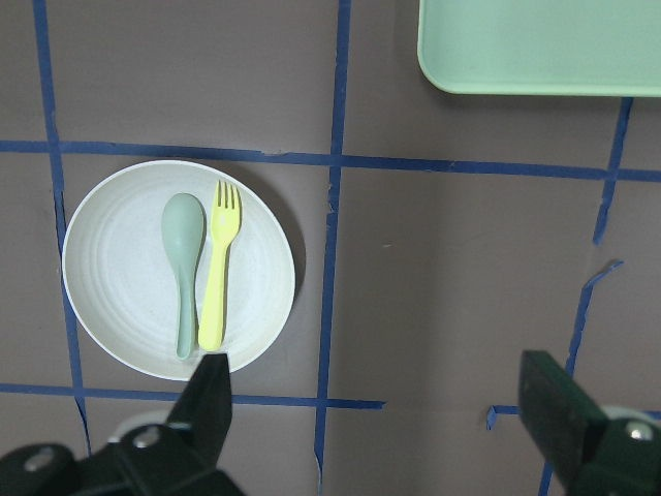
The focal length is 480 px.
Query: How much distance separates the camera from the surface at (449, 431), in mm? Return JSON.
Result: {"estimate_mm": 486}
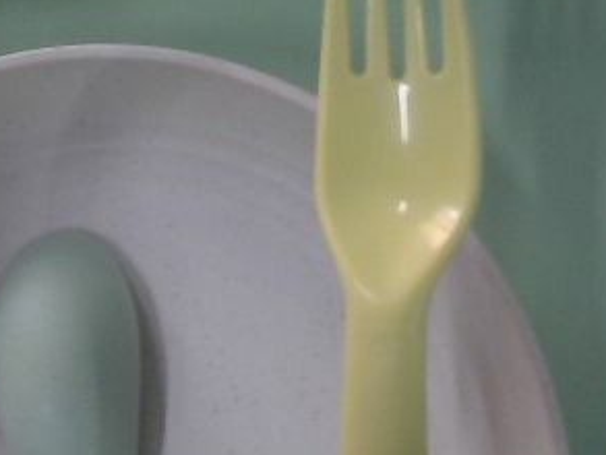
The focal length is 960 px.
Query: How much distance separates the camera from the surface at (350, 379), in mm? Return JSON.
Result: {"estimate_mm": 159}
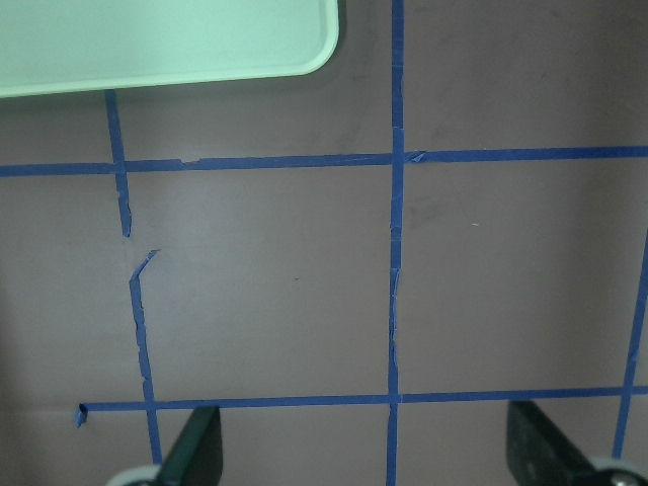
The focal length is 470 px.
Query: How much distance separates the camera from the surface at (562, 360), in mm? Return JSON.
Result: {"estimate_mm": 468}
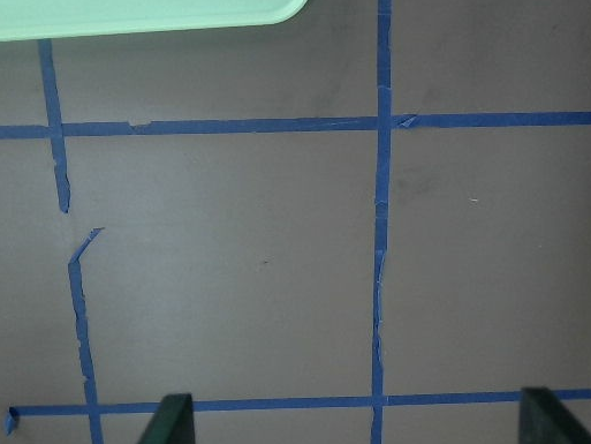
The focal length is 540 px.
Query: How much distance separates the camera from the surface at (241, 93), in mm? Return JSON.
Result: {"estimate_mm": 392}
